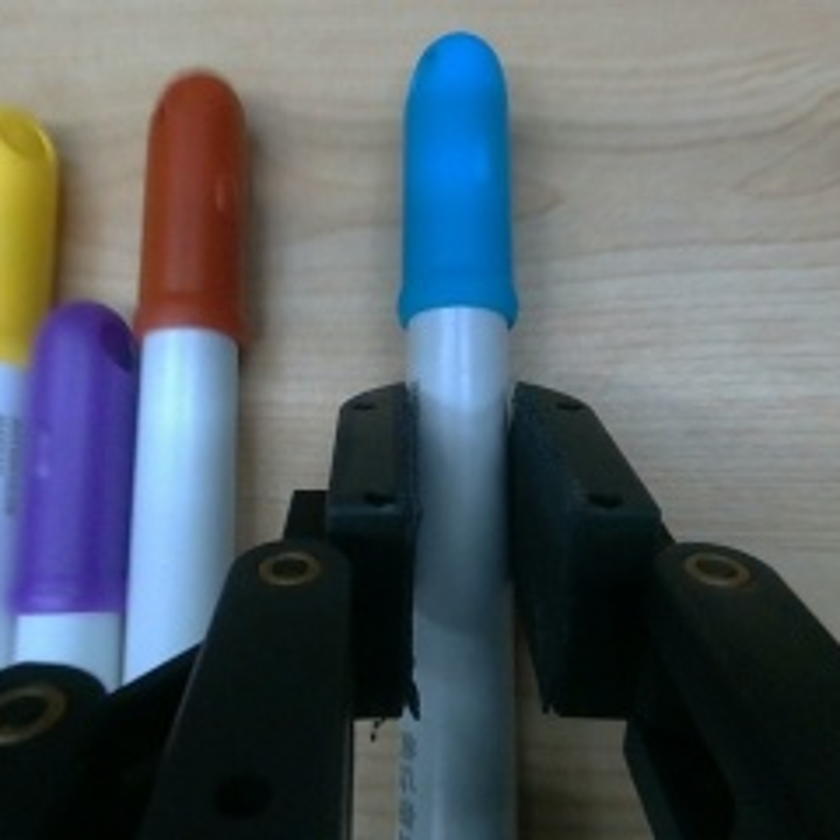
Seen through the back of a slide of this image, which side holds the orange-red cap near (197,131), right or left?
Right
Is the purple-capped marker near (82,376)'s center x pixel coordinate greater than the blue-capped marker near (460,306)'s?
No
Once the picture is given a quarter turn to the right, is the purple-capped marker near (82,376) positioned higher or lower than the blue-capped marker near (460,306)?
Higher
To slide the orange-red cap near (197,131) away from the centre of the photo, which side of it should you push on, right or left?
Right
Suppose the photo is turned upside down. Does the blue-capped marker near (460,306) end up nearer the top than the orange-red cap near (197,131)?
Yes
